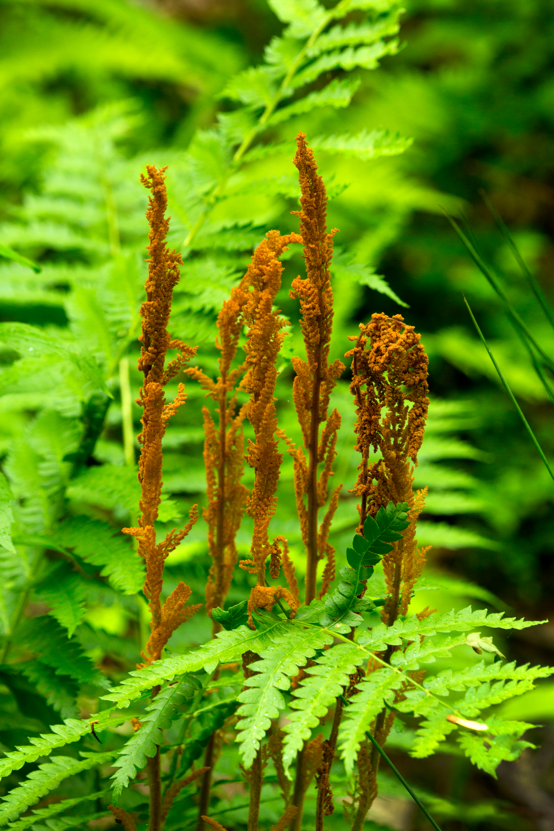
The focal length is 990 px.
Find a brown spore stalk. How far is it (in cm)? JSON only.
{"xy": [159, 418], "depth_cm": 36.2}
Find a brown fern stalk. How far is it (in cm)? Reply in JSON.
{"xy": [312, 377], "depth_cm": 38.6}
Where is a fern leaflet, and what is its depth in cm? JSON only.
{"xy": [195, 659], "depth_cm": 34.2}
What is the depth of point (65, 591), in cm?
45.8
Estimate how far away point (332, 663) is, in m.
0.34
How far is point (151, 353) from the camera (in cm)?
35.9
